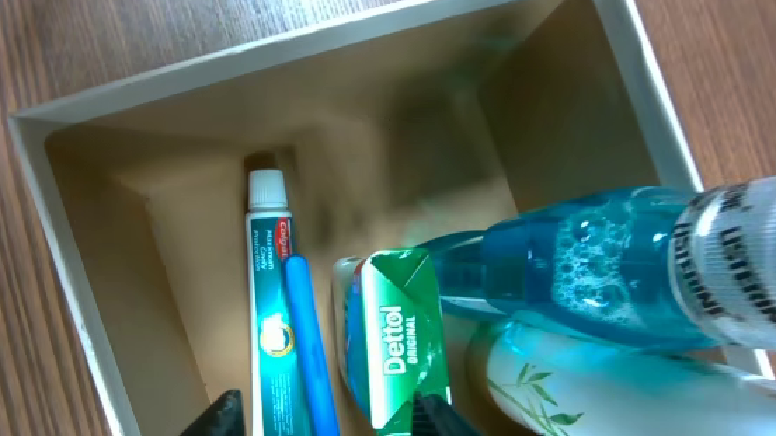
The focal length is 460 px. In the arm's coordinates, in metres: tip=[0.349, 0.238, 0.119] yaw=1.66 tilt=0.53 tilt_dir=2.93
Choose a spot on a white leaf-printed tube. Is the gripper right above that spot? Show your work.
White leaf-printed tube: pixel (599, 403)
Going straight down, the gripper lands at: (298, 342)
Offset right in the picture ≈ 0.078 m
Offset up in the picture ≈ -0.006 m
Picture right, in the arm's axes = (cos(yaw), sin(yaw)) = (cos(1.66), sin(1.66)) = (-0.089, 0.996)
Picture up, in the arm's axes = (-sin(yaw), cos(yaw)) = (-0.996, -0.089)
Move = offset right × picture right + offset up × picture up = 0.078 × (-0.089, 0.996) + (-0.006) × (-0.996, -0.089) = (-0.001, 0.078) m
Target = tip + move = (0.349, 0.238) + (-0.001, 0.078) = (0.348, 0.316) m
Distance to move = √((-0.001)² + 0.078²) = 0.078 m
Lined up (within 0.02 m)? 0.078 ≥ 0.02, so no
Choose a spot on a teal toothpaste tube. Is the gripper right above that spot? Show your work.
Teal toothpaste tube: pixel (267, 332)
Going straight down, the gripper lands at: (298, 342)
Offset right in the picture ≈ -0.014 m
Offset up in the picture ≈ 0.003 m
Picture right, in the arm's axes = (cos(yaw), sin(yaw)) = (cos(1.66), sin(1.66)) = (-0.089, 0.996)
Picture up, in the arm's axes = (-sin(yaw), cos(yaw)) = (-0.996, -0.089)
Move = offset right × picture right + offset up × picture up = -0.014 × (-0.089, 0.996) + 0.003 × (-0.996, -0.089) = (-0.002, -0.014) m
Target = tip + move = (0.349, 0.238) + (-0.002, -0.014) = (0.347, 0.224) m
Distance to move = √((-0.002)² + (-0.014)²) = 0.014 m
Lined up (within 0.02 m)? 0.014 < 0.02, so yes
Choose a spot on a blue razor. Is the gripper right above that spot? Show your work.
Blue razor: pixel (310, 368)
Going straight down, the gripper lands at: (298, 342)
Offset right in the picture ≈ 0.006 m
Offset up in the picture ≈ -0.013 m
Picture right, in the arm's axes = (cos(yaw), sin(yaw)) = (cos(1.66), sin(1.66)) = (-0.089, 0.996)
Picture up, in the arm's axes = (-sin(yaw), cos(yaw)) = (-0.996, -0.089)
Move = offset right × picture right + offset up × picture up = 0.006 × (-0.089, 0.996) + (-0.013) × (-0.996, -0.089) = (0.012, 0.007) m
Target = tip + move = (0.349, 0.238) + (0.012, 0.007) = (0.361, 0.245) m
Distance to move = √(0.012² + 0.007²) = 0.014 m
Lined up (within 0.02 m)? 0.014 < 0.02, so yes
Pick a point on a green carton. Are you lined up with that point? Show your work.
Green carton: pixel (403, 339)
Going straight down, the gripper lands at: (298, 342)
Offset right in the picture ≈ 0.026 m
Offset up in the picture ≈ 0.010 m
Picture right, in the arm's axes = (cos(yaw), sin(yaw)) = (cos(1.66), sin(1.66)) = (-0.089, 0.996)
Picture up, in the arm's axes = (-sin(yaw), cos(yaw)) = (-0.996, -0.089)
Move = offset right × picture right + offset up × picture up = 0.026 × (-0.089, 0.996) + 0.010 × (-0.996, -0.089) = (-0.012, 0.025) m
Target = tip + move = (0.349, 0.238) + (-0.012, 0.025) = (0.337, 0.263) m
Distance to move = √((-0.012)² + 0.025²) = 0.028 m
Lined up (within 0.02 m)? 0.028 ≥ 0.02, so no
